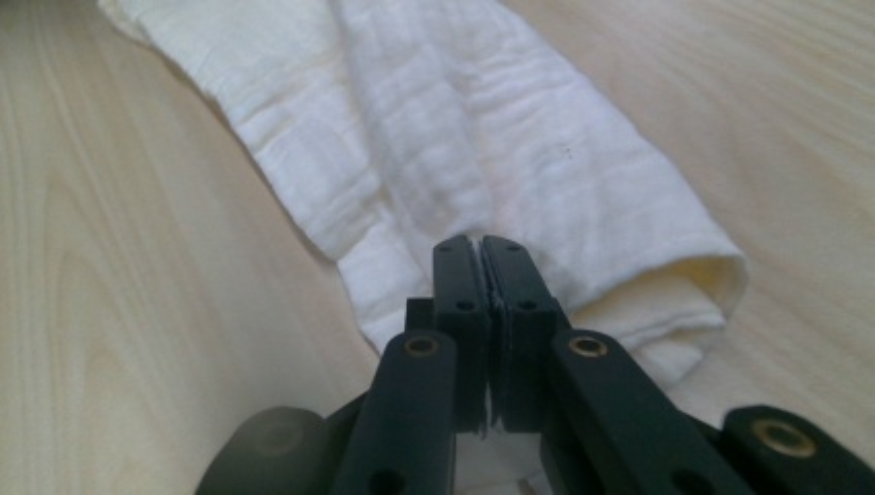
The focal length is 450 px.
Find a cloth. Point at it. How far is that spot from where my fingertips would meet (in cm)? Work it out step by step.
Where the fingertips would meet: pixel (472, 273), depth ~ 11.2 cm
Cloth: pixel (426, 130), depth ~ 11.8 cm
Forward = object depth - fingertip depth = 11.8 - 11.2 = 0.6 cm
Right of the fingertips ~ -1.2 cm
Down from the fingertips ~ -3.7 cm
Straight-line distance = sqrt(forward**2 + right**2 + down**2) = sqrt(0.6**2 + (-1.2)**2 + (-3.7)**2) = 3.9 cm
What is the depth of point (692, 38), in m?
0.142
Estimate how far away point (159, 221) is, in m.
0.151
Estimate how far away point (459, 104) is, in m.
0.125
